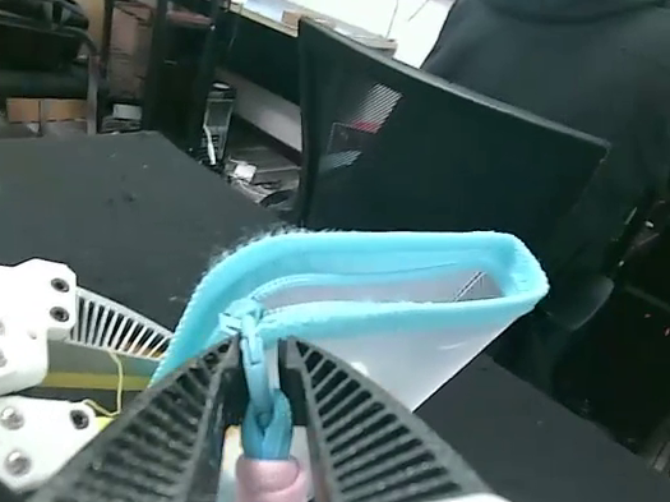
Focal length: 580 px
**Question:** Is the spot at pixel (402,5) less than 4 m out from the lens? (yes/no)
**Answer:** Yes

**Question:** Tell which is farther away: the spot at pixel (179,457) or the spot at pixel (315,84).
**Answer:** The spot at pixel (315,84)

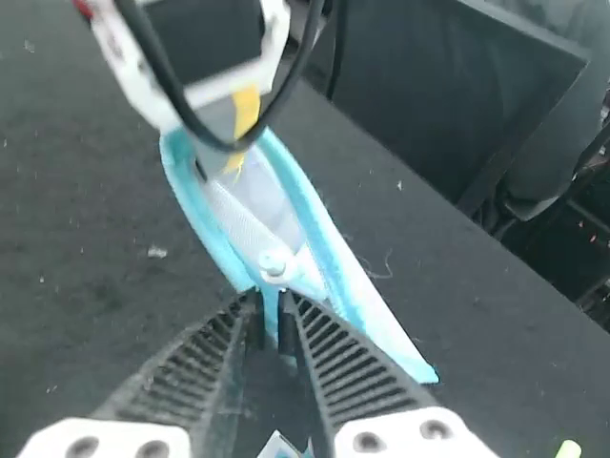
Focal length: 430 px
**Question:** Is the spot at pixel (375,87) less than 0.9 m out from the lens? (yes/no)
**Answer:** Yes

**Question:** Tell which is farther away: the spot at pixel (215,126) or the spot at pixel (455,295).
**Answer:** The spot at pixel (455,295)

